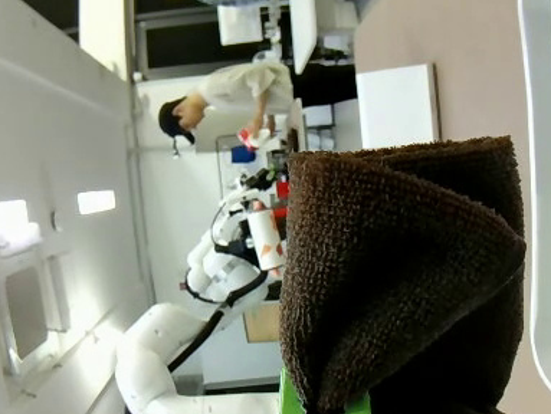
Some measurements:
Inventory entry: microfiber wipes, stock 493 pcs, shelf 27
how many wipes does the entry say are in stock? 493 pcs
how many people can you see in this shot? There is one person in view.
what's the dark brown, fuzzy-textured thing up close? a towel or cloth
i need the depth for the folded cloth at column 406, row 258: Looking through the camera, the folded cloth at column 406, row 258 is about 0.13 m away.
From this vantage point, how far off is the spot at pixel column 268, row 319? The depth at the spot at pixel column 268, row 319 is 3.37 m.
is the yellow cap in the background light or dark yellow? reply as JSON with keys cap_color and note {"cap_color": "black", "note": "the cap isn't yellow, it's black"}
